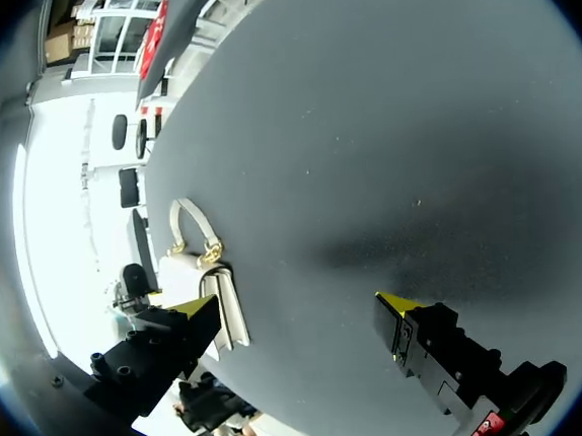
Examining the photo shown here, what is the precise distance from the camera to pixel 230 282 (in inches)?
10.35

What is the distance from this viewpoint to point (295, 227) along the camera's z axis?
0.595 ft

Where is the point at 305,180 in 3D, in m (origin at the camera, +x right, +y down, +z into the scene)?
(0.012, -0.029, 0.167)

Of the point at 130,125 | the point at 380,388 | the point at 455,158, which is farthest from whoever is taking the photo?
the point at 130,125

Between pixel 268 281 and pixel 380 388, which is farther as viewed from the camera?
pixel 268 281

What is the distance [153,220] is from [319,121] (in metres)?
0.640

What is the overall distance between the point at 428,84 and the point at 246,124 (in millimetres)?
174

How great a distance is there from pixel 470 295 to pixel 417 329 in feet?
0.242

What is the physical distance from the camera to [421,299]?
4.56 inches

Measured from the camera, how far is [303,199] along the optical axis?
0.172 meters

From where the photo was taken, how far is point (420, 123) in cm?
10.2

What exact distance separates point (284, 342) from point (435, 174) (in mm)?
224

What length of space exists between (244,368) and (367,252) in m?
0.333

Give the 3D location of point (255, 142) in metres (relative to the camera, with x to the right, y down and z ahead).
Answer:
(-0.036, -0.075, 0.201)

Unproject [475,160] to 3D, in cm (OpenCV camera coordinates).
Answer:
(10.3, -3.2, 8.4)

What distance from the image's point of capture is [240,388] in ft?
1.196

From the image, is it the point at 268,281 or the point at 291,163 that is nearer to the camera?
the point at 291,163

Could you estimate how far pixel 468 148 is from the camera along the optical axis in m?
0.085

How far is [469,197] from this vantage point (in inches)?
3.52

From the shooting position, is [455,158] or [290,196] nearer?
[455,158]

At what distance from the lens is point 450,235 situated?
0.101 meters

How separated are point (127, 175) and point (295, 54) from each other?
1.758 metres

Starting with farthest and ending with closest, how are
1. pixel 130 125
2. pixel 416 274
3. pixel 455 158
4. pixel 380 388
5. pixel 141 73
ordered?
pixel 130 125 > pixel 141 73 > pixel 380 388 > pixel 416 274 > pixel 455 158
